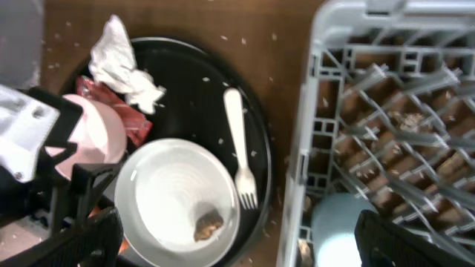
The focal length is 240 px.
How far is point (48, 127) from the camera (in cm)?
19.8
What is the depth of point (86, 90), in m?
0.36
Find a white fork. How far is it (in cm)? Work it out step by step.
Pixel: (245, 180)
Opposite edges: (231, 88), (248, 208)
Span in the image = √((248 − 231)² + (208 − 88)²) = 121 px
Actual span ≈ 16.0 cm
Distance from the camera = focal length × actual span / span in the image = 240 × 16.0 / 121 = 31.7 cm
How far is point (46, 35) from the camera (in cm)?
39.7
